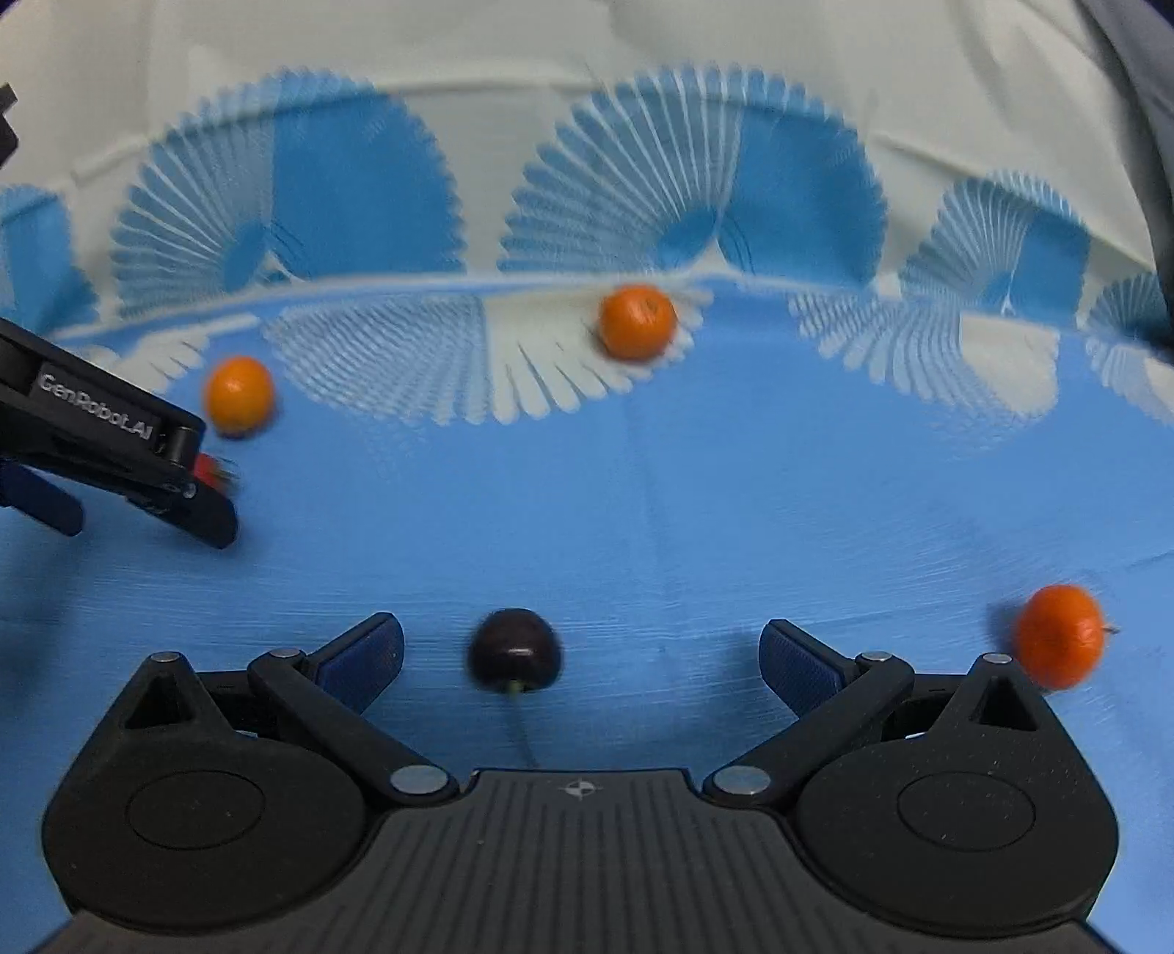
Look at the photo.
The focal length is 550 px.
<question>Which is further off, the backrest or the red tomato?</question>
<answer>Probably the backrest.</answer>
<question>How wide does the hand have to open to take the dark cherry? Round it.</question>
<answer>I'd estimate 3 cm.</answer>
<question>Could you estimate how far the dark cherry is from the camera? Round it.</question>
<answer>14 cm from the camera.</answer>
